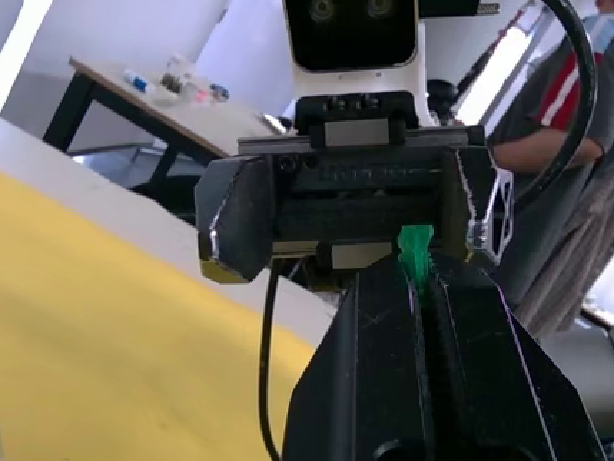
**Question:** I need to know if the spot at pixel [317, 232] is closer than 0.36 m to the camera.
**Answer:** Yes.

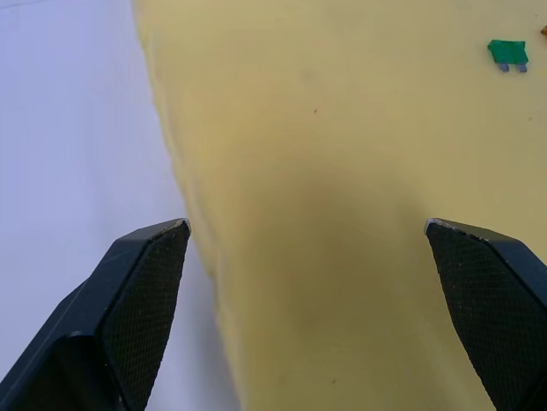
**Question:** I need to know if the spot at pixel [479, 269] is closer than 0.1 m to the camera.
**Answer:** Yes.

